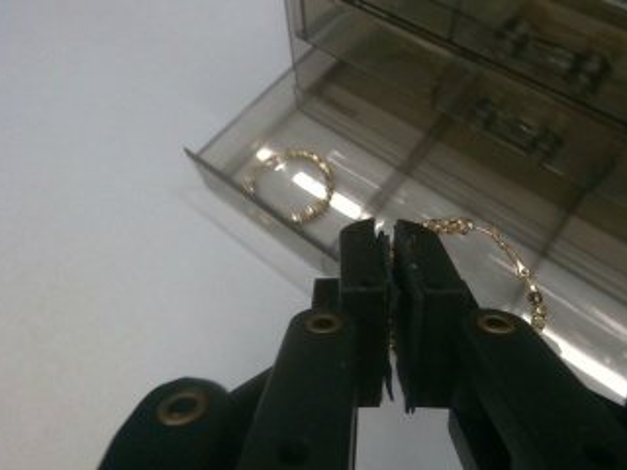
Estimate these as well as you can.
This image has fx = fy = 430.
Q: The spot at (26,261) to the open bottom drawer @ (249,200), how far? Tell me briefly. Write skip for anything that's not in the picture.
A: Roughly 11.4 cm in a straight line.
